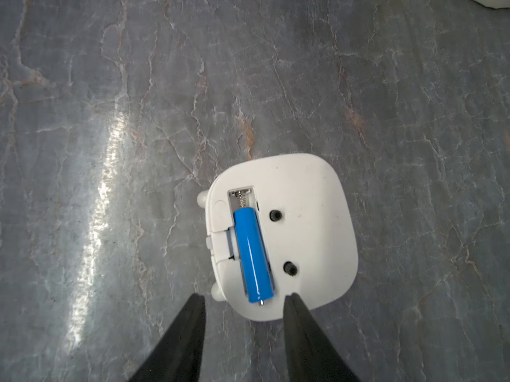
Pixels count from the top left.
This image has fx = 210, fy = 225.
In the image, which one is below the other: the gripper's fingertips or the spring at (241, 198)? the gripper's fingertips
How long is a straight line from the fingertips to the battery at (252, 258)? 2.8 centimetres
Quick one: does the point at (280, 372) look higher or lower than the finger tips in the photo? lower
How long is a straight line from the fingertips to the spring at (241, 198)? 5.8 centimetres
